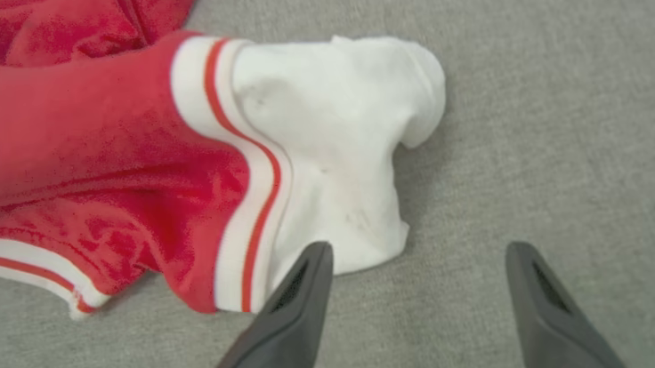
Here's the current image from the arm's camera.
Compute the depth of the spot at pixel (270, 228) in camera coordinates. 15.1 centimeters
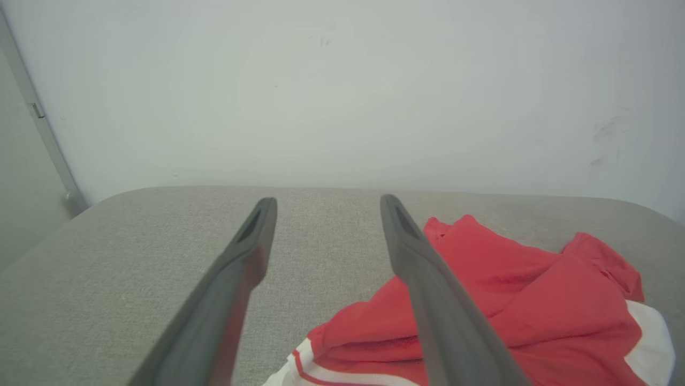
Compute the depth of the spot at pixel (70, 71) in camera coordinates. 54.7 centimeters
